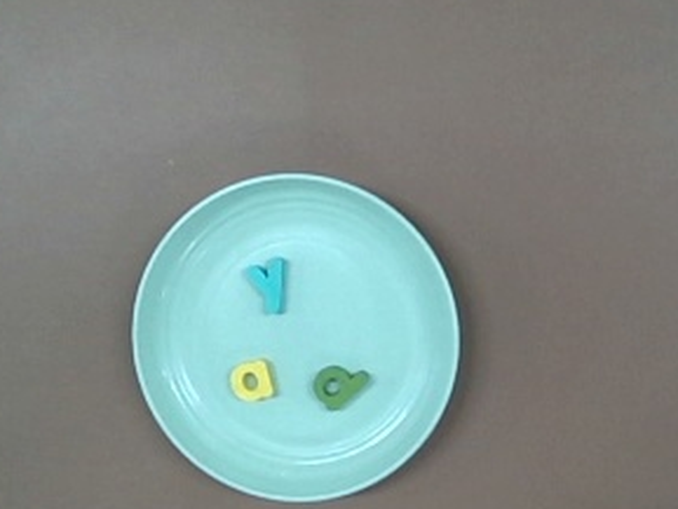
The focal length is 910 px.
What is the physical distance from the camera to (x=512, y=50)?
54.4cm

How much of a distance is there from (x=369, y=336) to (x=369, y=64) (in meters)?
0.165

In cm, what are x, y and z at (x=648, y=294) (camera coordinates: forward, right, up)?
(53.9, 18.7, -2.4)

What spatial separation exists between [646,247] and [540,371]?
9.8cm

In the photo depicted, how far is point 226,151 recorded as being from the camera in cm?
57.2

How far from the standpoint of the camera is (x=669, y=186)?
1.752ft

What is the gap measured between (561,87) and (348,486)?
0.273 metres

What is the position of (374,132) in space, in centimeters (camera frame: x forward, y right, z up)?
(55.8, 2.2, 7.4)

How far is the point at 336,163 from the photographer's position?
562 mm

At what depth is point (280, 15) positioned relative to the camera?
0.563 meters

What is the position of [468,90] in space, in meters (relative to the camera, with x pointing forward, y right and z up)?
(0.549, 0.078, 0.098)

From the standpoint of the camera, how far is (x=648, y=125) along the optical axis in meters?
0.534

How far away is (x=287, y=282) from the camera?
0.565 meters

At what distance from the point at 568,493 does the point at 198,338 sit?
0.251 metres

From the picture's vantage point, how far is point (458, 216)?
1.815 ft

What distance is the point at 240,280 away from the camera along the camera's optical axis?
568 millimetres

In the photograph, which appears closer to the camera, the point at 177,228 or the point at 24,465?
the point at 177,228

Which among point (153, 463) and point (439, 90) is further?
point (153, 463)

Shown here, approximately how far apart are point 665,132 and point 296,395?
0.274 meters

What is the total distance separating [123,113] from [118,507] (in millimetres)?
255
